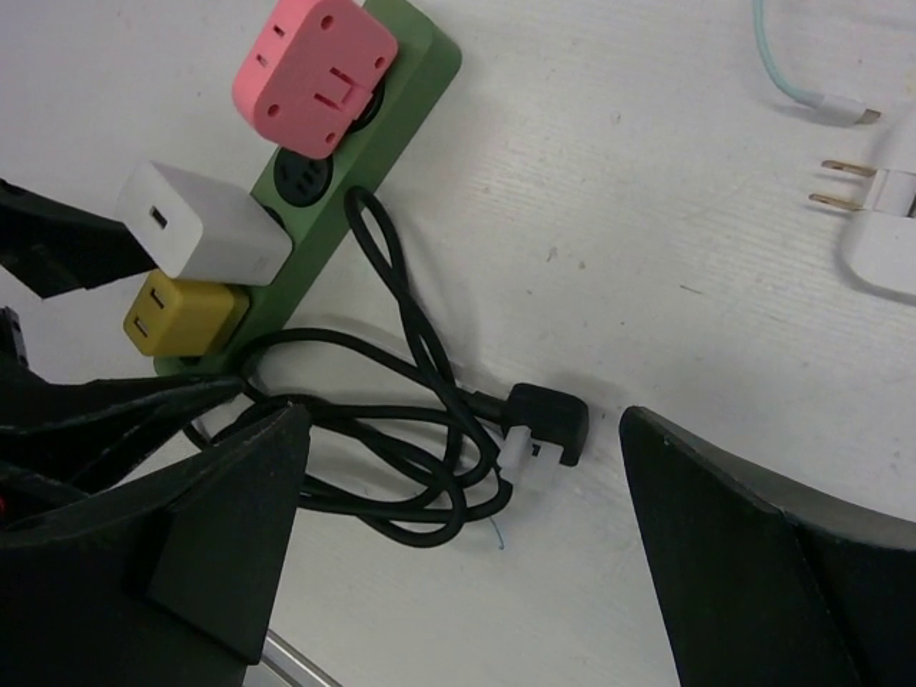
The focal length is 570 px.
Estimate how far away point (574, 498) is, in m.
0.259
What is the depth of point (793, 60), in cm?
21.6
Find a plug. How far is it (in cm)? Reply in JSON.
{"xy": [319, 57], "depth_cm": 22.2}
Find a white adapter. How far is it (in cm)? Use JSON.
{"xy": [198, 225], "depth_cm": 23.4}
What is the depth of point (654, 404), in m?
0.242
